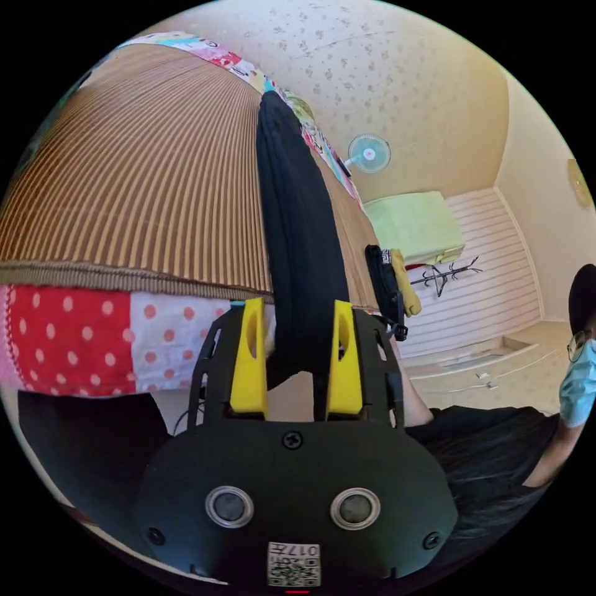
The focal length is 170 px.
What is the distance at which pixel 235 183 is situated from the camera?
262 millimetres

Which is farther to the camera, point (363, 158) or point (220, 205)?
point (363, 158)

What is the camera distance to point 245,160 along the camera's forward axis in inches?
11.57

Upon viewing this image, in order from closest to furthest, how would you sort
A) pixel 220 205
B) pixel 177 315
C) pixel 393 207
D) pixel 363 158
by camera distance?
pixel 177 315, pixel 220 205, pixel 363 158, pixel 393 207

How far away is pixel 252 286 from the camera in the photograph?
9.83 inches

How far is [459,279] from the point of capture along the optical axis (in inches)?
91.32

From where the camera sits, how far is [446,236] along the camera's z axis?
2.079 meters

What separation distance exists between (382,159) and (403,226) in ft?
4.150

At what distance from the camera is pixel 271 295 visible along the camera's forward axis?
281mm

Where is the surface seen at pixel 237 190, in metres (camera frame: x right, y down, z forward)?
(-0.116, -0.205, 0.263)

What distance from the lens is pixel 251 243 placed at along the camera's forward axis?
0.266 meters

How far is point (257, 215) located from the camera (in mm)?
295

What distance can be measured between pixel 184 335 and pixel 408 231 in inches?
121.44

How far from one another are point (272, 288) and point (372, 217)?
300.2 cm

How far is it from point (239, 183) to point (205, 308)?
0.244 m

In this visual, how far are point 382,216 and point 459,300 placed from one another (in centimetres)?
200.4

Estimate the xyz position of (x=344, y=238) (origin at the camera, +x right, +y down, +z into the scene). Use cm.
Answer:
(19.6, -30.2, 74.9)

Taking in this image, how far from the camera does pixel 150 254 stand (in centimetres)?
13.8

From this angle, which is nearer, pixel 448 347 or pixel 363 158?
pixel 363 158

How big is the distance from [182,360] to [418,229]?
3157mm

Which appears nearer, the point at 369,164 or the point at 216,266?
the point at 216,266

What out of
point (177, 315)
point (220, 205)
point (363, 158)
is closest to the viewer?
point (177, 315)

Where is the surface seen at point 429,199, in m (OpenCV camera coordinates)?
(2.123, -1.740, 2.125)
